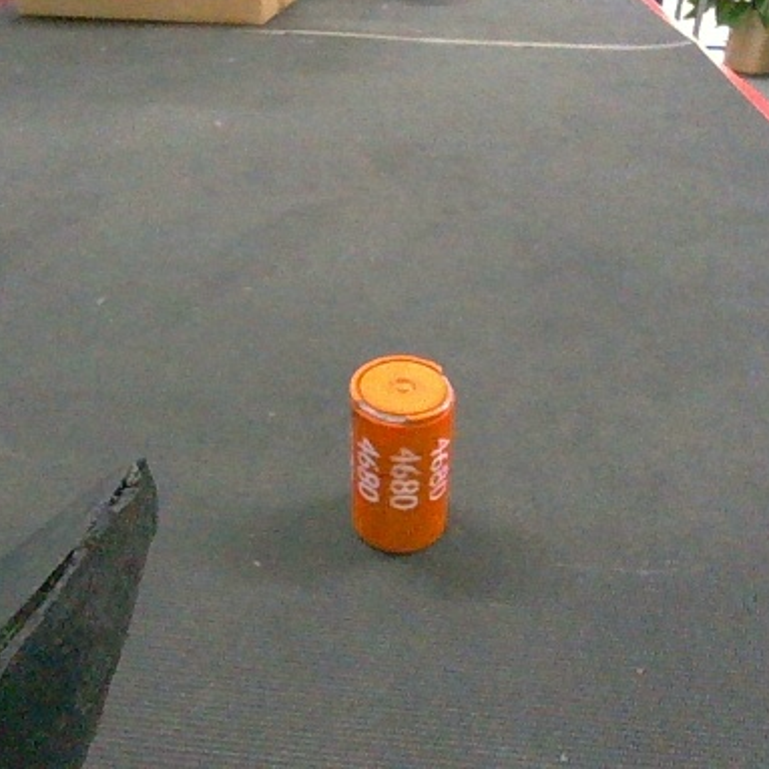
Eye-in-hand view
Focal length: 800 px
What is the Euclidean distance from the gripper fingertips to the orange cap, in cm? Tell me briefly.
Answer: Roughly 23.9 centimeters.
